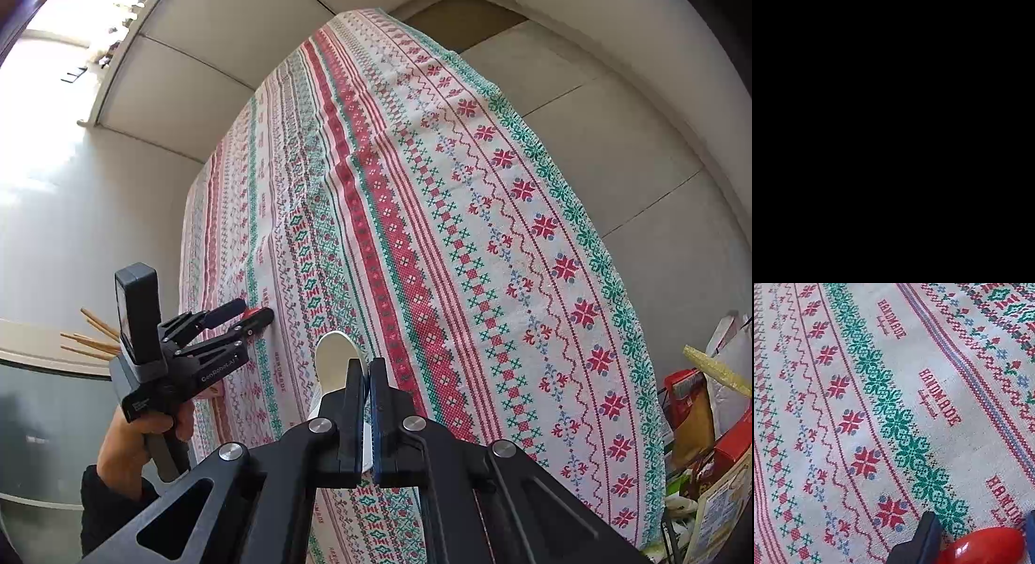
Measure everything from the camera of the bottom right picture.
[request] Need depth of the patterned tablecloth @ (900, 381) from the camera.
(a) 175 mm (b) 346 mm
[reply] (a)
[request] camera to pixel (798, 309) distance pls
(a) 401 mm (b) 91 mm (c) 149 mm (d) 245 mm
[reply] (d)
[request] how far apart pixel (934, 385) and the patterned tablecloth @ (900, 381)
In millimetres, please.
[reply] 23 mm.
